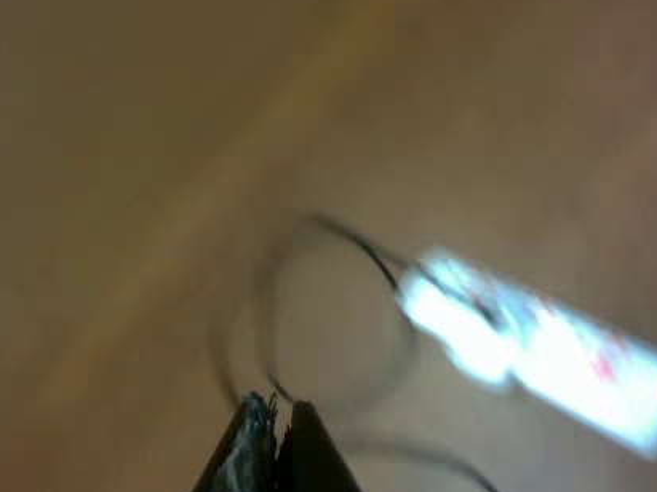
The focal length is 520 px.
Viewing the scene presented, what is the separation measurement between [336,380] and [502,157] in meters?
0.274

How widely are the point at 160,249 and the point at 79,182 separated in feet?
0.474

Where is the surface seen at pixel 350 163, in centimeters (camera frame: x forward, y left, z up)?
(58.8, -2.4, 9.3)

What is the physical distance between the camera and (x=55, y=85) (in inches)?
18.85

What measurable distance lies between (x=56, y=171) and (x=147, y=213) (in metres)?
0.134

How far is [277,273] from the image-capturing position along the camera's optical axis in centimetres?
58.2

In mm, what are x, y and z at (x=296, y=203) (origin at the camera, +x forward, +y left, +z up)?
(601, 38, 49)

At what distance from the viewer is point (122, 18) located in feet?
1.592

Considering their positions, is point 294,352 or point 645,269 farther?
point 294,352

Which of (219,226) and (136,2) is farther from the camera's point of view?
(219,226)

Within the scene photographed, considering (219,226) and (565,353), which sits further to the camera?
(219,226)

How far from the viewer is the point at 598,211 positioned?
469 millimetres

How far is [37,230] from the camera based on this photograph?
0.557 m

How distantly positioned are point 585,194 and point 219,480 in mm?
486

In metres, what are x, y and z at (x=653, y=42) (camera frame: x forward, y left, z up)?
(0.497, -0.299, 0.189)

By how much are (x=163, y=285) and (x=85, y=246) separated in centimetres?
10.6

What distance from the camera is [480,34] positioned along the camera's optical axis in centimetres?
57.2

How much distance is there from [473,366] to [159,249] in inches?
16.31

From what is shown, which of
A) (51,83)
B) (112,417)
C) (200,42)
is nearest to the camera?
(51,83)

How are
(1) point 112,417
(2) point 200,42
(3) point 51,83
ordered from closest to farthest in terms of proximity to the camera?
1. (3) point 51,83
2. (2) point 200,42
3. (1) point 112,417

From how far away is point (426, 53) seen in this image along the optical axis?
23.34 inches

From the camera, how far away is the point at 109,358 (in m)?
0.645

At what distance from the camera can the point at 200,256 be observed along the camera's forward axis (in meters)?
0.635
